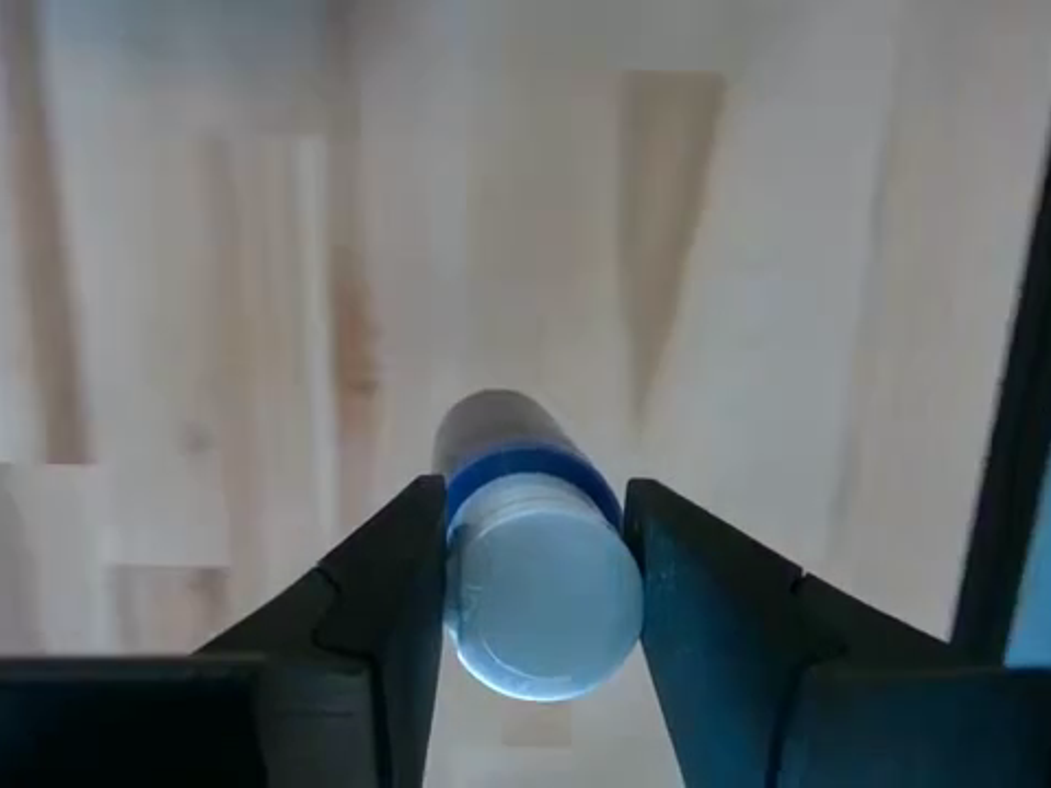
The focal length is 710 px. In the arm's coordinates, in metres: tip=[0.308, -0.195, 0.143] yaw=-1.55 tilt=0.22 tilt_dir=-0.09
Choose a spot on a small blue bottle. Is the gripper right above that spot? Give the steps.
Small blue bottle: pixel (520, 473)
Spot straight below the gripper: (536, 523)
Gap right in the image ≈ -0.003 m
Gap up in the image ≈ 0.007 m
Image right, in the arm's axes = (cos(yaw), sin(yaw)) = (cos(-1.55), sin(-1.55)) = (0.021, -1.000)
Image up, in the arm's axes = (-sin(yaw), cos(yaw)) = (1.000, 0.021)
Move = gap right · image right + gap up · image up = -0.003 · (0.021, -1.000) + 0.007 · (1.000, 0.021) = (0.007, 0.003) m
Goal = tip + move = (0.308, -0.195) + (0.007, 0.003) = (0.315, -0.192) m
Distance to move = √(0.007² + 0.003²) = 0.008 m
Lined up (within 0.02 m)? 0.008 < 0.02, so yes
